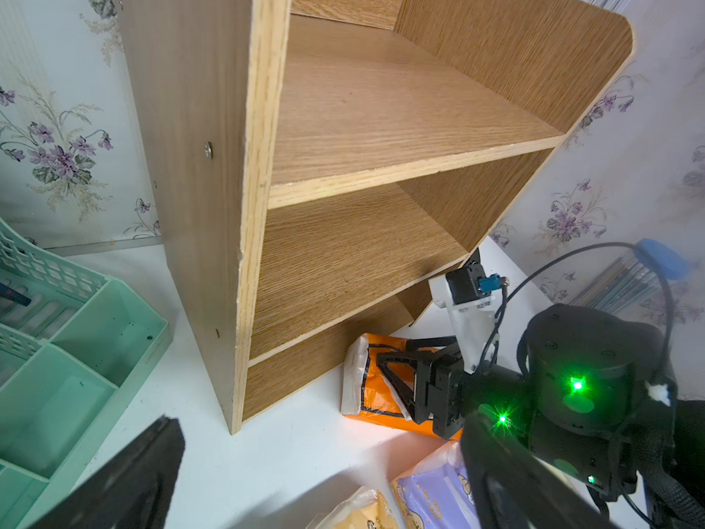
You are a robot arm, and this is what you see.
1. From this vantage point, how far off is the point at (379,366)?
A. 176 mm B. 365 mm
B
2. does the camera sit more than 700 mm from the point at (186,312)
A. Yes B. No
B
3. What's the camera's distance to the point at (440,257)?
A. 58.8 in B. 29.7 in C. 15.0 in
C
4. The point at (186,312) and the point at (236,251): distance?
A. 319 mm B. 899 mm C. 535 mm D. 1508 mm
A
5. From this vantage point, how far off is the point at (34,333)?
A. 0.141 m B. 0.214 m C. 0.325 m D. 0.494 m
C
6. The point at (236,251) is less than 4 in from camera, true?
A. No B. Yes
A
